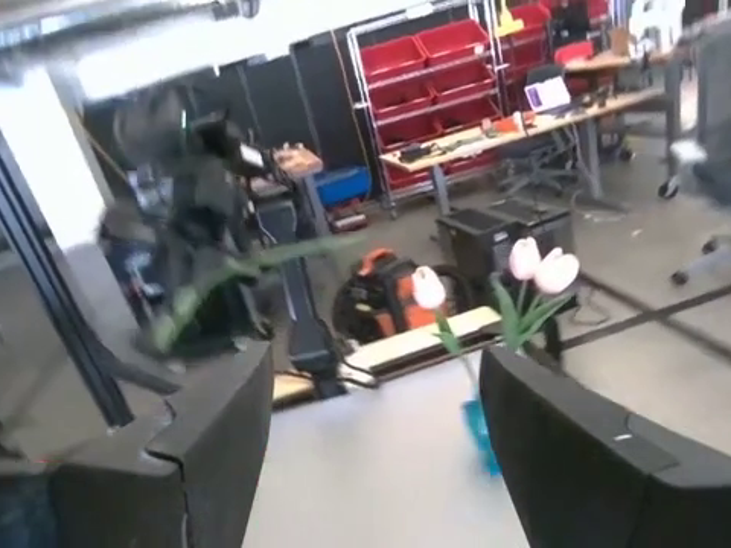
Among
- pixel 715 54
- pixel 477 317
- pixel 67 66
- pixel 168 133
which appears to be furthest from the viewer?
pixel 67 66

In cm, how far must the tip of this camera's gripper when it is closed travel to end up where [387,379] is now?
83.5

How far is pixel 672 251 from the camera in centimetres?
288.5

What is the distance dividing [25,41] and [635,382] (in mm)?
5279

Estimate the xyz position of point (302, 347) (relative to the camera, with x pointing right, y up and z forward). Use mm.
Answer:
(-110, -127, 843)

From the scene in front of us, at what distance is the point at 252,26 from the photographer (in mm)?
4378

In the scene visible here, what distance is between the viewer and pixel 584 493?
71 mm

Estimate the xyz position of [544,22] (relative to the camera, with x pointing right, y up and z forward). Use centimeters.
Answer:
(154.7, 219.1, 437.4)

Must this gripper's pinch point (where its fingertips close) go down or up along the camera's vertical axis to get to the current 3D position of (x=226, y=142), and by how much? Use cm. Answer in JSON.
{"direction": "up", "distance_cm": 17.4}

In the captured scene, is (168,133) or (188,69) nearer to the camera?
(168,133)

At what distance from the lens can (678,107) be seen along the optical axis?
11.039 feet

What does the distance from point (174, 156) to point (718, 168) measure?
103.97 inches

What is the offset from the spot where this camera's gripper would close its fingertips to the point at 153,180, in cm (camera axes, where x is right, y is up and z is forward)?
(-21.8, 11.4, 37.3)

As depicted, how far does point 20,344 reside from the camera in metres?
3.893

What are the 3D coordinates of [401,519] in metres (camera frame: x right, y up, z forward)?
(0.046, -0.323, 0.647)

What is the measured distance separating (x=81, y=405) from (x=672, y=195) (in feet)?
13.631

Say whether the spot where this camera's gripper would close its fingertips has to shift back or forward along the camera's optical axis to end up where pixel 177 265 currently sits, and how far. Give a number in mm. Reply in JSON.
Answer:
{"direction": "forward", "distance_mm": 370}

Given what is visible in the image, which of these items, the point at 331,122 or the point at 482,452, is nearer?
the point at 482,452

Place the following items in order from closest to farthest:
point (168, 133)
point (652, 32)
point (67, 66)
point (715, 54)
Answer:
point (168, 133) < point (715, 54) < point (652, 32) < point (67, 66)

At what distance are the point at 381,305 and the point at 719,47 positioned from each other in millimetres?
1927

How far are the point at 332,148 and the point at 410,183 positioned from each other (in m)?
0.801

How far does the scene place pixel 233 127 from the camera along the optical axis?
0.587 m

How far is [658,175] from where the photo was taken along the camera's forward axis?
13.163 ft

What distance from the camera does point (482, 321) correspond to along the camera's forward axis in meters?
1.029

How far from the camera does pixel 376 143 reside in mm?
4369

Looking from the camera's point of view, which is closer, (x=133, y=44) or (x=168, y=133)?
(x=168, y=133)

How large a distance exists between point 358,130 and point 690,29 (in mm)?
2492
